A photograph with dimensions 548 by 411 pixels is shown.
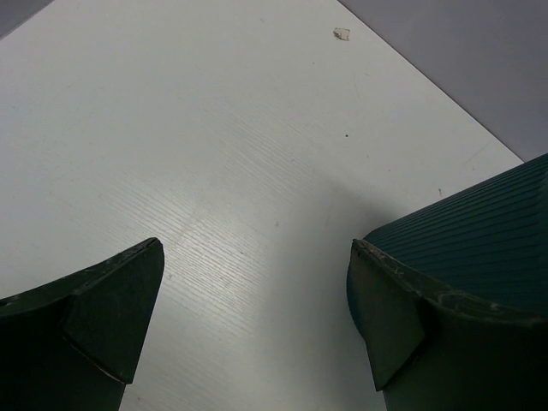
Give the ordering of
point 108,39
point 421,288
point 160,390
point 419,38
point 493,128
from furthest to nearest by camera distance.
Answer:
1. point 493,128
2. point 419,38
3. point 108,39
4. point 160,390
5. point 421,288

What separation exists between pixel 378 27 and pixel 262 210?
352 mm

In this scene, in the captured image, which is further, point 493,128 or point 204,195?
point 493,128

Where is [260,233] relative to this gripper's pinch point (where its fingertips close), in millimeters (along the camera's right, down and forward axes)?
(-2, 9, 210)

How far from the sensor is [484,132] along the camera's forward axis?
545 millimetres

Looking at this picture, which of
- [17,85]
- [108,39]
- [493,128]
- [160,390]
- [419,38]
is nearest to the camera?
[160,390]

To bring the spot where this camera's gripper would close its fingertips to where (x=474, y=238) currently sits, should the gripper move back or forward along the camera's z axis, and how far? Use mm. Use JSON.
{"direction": "forward", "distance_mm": 82}

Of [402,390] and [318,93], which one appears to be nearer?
[402,390]

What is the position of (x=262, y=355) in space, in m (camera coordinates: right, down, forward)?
(-0.005, 0.144, 0.327)

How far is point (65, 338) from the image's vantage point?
79 mm

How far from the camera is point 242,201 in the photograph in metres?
0.361

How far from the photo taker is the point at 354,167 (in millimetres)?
428

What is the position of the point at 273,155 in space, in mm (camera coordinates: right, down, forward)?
(7, -62, 389)

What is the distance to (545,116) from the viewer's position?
493 mm

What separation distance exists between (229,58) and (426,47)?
30.2 centimetres

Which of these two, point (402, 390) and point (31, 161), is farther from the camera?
point (31, 161)

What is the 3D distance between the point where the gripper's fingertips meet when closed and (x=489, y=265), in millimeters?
162

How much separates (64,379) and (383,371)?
90 mm

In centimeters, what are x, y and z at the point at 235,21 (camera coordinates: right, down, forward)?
(-4.1, -23.5, 41.9)

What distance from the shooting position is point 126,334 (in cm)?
11.1

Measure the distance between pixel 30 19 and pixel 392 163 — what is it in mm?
442

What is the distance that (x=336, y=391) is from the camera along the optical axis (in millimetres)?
345

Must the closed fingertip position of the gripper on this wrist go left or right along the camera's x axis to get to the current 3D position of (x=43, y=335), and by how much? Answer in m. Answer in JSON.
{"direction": "left", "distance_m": 0.043}

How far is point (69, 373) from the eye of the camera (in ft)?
0.265

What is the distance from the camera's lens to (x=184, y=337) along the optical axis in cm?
30.6

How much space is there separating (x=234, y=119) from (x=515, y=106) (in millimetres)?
430

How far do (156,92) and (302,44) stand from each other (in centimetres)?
21.3
